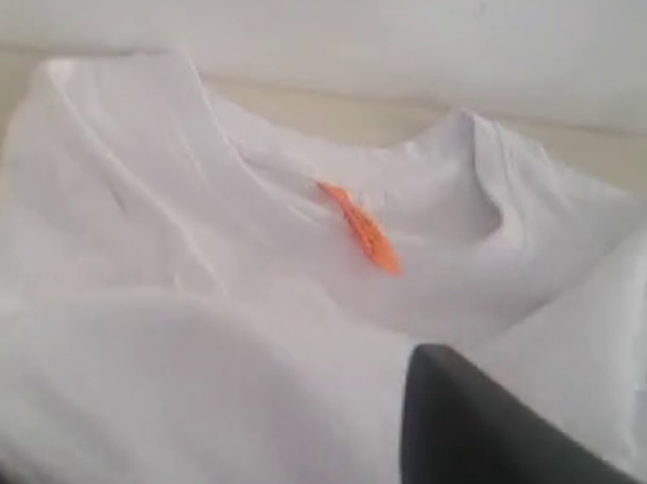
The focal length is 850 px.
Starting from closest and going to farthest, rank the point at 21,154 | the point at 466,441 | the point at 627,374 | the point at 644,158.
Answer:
1. the point at 466,441
2. the point at 21,154
3. the point at 627,374
4. the point at 644,158

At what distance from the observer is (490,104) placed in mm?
450

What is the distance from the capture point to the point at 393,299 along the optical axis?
34.3 cm

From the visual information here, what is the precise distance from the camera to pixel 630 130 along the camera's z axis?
1.693 feet

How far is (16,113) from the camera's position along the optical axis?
0.29 meters

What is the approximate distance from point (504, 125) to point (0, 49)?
26.5 cm

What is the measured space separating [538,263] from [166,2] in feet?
0.67

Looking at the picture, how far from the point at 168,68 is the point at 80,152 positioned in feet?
0.22

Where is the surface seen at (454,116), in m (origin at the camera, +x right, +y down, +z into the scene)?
(0.064, -0.062, 0.428)

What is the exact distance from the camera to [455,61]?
1.326 feet

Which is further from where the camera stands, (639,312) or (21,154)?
(639,312)

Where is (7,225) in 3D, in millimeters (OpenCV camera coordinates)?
(-101, -5, 265)

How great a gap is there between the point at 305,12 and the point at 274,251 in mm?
99

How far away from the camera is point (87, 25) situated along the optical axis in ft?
1.04

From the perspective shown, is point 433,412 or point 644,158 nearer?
point 433,412

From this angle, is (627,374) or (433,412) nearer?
(433,412)

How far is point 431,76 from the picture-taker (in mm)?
411

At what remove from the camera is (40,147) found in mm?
292

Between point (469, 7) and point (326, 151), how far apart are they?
8.7 centimetres

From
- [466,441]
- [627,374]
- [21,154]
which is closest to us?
[466,441]

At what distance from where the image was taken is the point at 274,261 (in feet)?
1.05

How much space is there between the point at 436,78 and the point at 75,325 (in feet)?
0.74

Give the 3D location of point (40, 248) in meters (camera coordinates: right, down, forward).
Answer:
(-0.091, 0.002, 0.267)
